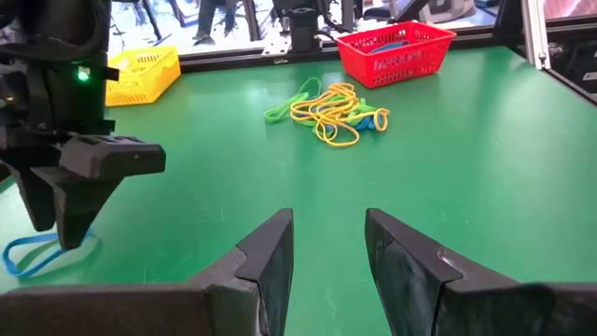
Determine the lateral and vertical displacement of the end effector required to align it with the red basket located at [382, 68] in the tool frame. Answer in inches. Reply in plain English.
In the gripper's frame, pointing the fingers straight at the red basket located at [382, 68] calls for a shift of 4.2 in to the right and 1.8 in up.

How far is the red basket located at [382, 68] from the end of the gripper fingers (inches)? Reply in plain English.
From the fingertips, the distance to the red basket located at [382, 68] comes to 14.9 in.

